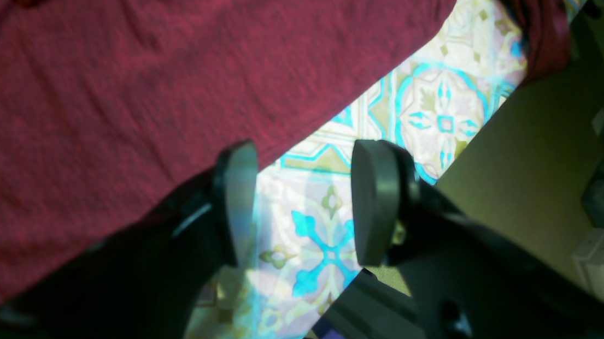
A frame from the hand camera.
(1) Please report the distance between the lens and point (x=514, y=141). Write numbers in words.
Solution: fifty-two inches
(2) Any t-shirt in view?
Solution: yes
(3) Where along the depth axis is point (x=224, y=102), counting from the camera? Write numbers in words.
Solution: six inches
